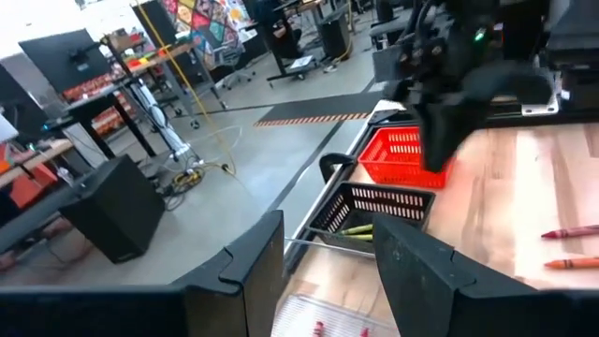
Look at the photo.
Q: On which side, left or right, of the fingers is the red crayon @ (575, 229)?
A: I'm going with right.
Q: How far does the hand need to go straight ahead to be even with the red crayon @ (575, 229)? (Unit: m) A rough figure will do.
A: About 0.21 m along the axis.
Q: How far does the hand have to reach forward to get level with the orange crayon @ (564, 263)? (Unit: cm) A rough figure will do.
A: 18 cm or so.
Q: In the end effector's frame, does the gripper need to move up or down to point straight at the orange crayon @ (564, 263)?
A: The gripper should go down.
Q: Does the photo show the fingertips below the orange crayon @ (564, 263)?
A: No.
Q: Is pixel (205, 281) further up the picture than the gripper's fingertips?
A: No.
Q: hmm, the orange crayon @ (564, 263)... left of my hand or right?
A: Confirmed: right.
